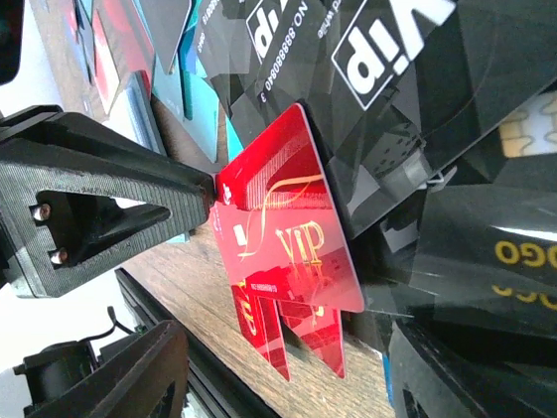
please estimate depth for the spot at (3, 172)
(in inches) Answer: It's about 5.5 in away.
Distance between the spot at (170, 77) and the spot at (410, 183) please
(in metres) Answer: Estimated: 0.144 m.
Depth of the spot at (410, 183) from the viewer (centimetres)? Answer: 7.6 cm.
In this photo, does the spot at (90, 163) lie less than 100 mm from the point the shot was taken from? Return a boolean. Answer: false
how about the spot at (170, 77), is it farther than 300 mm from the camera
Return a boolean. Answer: false
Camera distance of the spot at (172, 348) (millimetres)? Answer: I'd say 88 mm.
